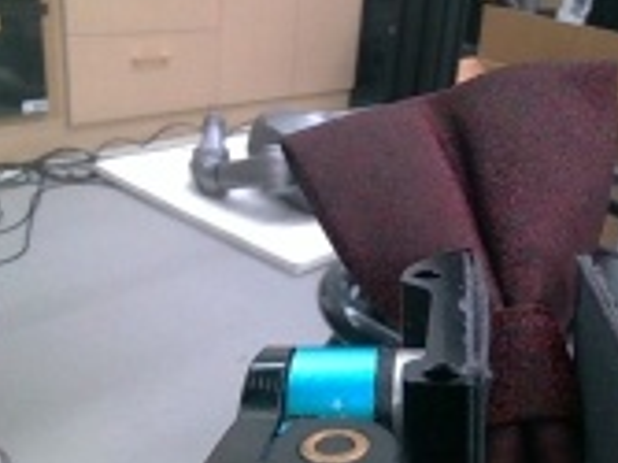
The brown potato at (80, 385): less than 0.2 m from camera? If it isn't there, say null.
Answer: null
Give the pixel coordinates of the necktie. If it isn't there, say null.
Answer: (508, 179)
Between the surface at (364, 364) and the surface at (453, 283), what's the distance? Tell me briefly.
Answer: About 0.02 m.
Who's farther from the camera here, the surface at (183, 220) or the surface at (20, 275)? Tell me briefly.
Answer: I think the surface at (183, 220).
